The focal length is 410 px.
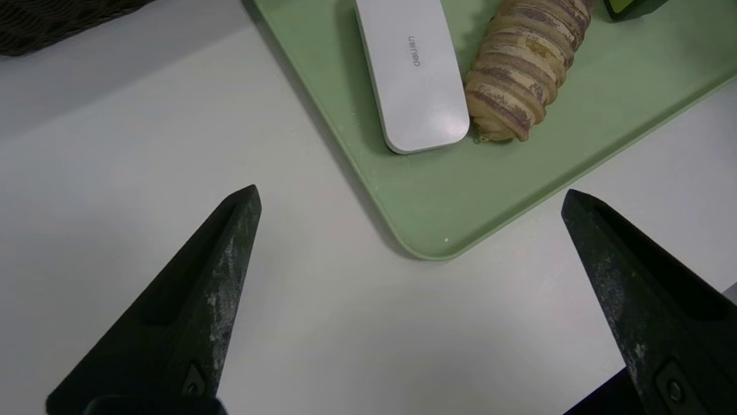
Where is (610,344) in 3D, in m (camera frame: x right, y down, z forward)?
(0.185, 0.105, 0.302)

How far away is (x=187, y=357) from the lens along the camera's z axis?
0.074m

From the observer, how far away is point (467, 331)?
11.50 inches

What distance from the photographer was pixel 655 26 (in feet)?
1.126

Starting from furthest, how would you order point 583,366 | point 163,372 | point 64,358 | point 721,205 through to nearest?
point 721,205, point 583,366, point 64,358, point 163,372

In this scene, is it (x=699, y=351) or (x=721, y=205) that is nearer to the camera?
(x=699, y=351)

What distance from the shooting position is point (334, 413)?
27.5 cm

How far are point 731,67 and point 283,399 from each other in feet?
1.500

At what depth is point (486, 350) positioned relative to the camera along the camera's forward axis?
0.957 feet

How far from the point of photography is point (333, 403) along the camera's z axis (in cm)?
27.6

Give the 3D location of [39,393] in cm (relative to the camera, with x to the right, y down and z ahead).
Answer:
(-20.8, 11.8, 25.9)

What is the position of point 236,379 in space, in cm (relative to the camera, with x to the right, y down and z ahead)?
(-8.8, 11.6, 27.2)

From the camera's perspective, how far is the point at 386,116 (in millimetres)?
282

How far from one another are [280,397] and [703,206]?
364mm

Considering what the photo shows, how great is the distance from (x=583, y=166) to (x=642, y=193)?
56 mm

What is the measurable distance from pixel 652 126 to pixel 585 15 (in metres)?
0.110

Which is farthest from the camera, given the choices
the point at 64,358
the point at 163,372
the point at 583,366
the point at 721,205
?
the point at 721,205

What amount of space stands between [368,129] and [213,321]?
23.5 cm

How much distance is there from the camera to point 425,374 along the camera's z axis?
285 mm

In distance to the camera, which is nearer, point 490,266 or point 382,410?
point 382,410

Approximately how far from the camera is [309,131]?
30.2 centimetres

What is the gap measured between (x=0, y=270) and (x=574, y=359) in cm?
40.1
